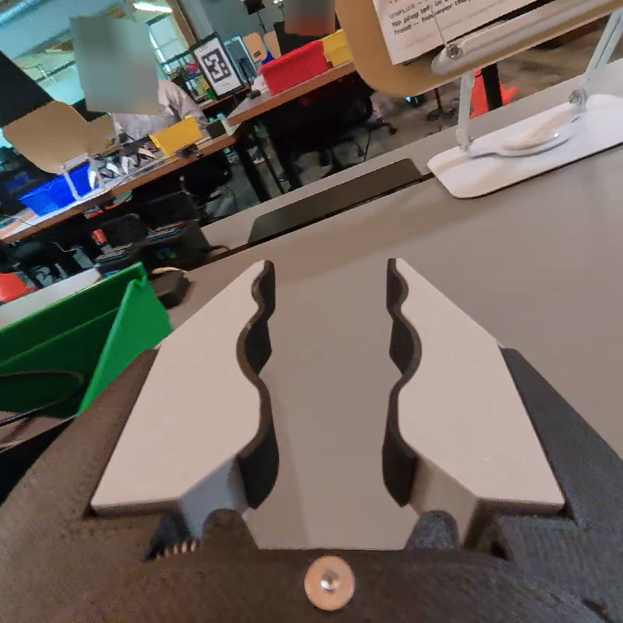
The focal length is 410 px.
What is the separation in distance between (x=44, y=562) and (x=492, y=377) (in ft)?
0.263

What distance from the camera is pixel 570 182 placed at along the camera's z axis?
1.196 ft

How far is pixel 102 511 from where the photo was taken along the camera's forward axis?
0.065 meters

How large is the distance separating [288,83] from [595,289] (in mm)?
1665

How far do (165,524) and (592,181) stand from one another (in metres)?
0.428

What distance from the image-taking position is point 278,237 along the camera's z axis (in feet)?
1.874

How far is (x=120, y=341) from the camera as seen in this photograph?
0.258 meters

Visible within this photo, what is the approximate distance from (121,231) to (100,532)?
24.96 inches

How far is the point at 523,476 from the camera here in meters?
0.065

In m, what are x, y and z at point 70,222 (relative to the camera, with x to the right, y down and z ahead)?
(-1.092, -0.419, 1.960)

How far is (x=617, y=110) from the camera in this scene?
0.434 metres

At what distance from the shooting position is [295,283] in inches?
17.04

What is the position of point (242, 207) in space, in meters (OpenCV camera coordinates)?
(-0.521, -0.842, 3.277)

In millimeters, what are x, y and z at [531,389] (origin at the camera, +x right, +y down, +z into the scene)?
(45, 15, 80)

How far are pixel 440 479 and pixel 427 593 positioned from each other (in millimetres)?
20

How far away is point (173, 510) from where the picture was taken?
64 millimetres

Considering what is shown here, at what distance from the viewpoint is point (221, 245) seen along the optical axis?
0.585 metres
